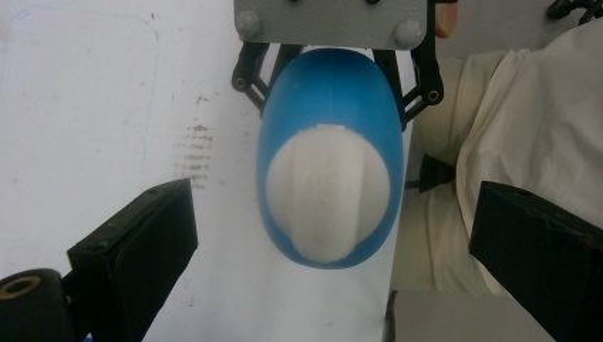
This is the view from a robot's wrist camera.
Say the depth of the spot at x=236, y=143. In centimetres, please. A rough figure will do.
35 centimetres
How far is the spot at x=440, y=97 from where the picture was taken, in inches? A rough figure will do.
6 inches
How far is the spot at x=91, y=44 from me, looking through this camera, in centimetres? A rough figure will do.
35 centimetres
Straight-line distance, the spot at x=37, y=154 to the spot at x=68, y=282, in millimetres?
395 millimetres
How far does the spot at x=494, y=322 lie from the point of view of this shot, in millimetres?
938 millimetres
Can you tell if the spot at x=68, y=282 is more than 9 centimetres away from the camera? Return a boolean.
False
